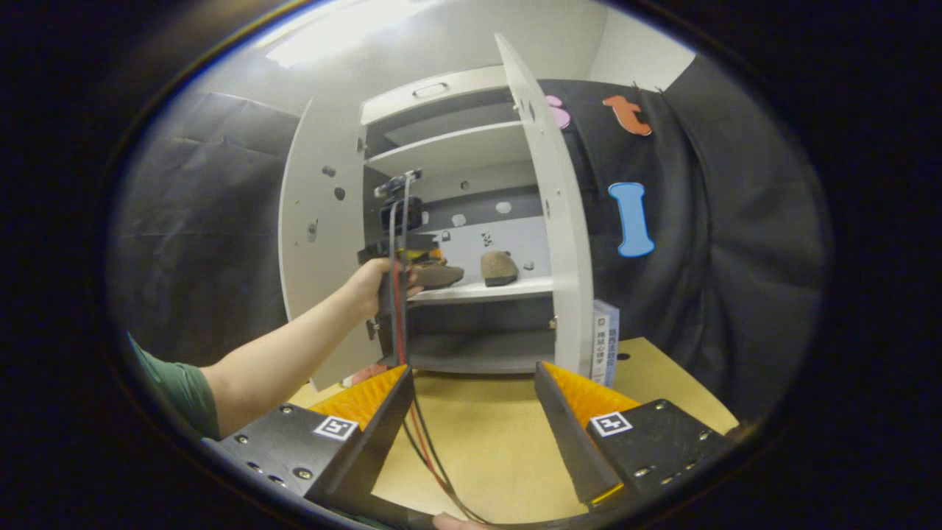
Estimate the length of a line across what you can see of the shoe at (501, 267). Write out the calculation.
True size ≈ 8.9 cm
Endpoints: (481, 270), (517, 266)
Size in pixels = √((517 − 481)² + (270 − 266)²) = 36 px
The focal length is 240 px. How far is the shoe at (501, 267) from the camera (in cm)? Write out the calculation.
Depth = focal length × true size / size in pixels = 240 × 8.9 / 36 = 59.3 cm
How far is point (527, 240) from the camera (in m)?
0.755
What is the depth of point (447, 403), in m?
0.568
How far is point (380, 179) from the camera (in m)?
0.689
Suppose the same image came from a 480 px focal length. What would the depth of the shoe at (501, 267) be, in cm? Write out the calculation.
Depth = focal length × true size / size in pixels = 480 × 8.9 / 36 = 118.7 cm
